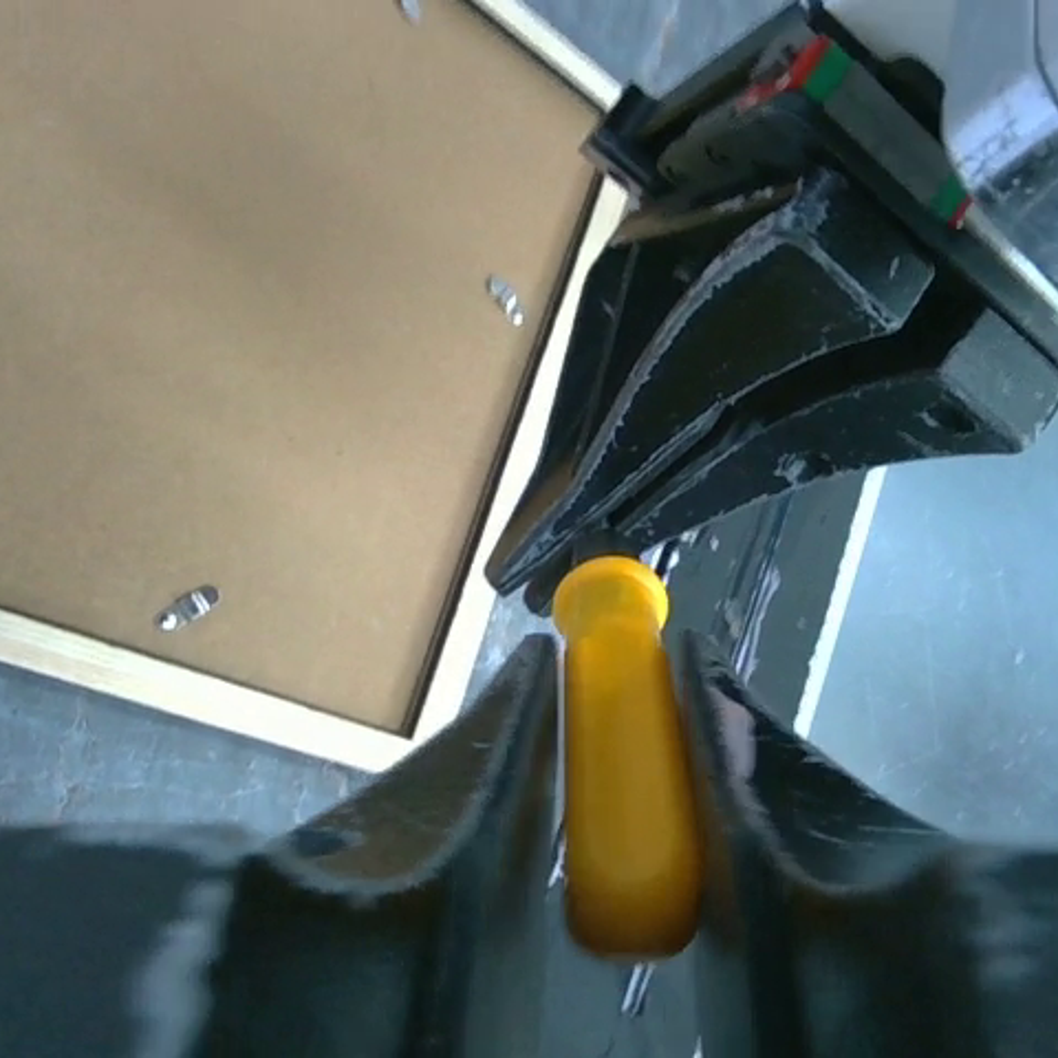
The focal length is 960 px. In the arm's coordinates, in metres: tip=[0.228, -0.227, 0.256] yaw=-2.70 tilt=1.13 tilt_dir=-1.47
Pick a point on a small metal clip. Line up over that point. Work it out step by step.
Small metal clip: at (195, 605)
Going straight down, the gripper lands at: (615, 650)
Offset right in the picture: about -0.016 m
Offset up in the picture: about 0.020 m
Picture right, in the arm's axes = (cos(yaw), sin(yaw)) = (cos(-2.70), sin(-2.70)) = (-0.904, -0.427)
Picture up, in the arm's axes = (-sin(yaw), cos(yaw)) = (0.427, -0.904)
Move = offset right * picture right + offset up * picture up = -0.016 * (-0.904, -0.427) + 0.020 * (0.427, -0.904) = (0.023, -0.011) m
Target = tip + move = (0.228, -0.227) + (0.023, -0.011) = (0.251, -0.238) m
Distance to move = sqrt(0.023^2 + (-0.011)^2) = 0.025 m
Lined up before moving (within 0.02 m)? 0.025 >= 0.02, so no
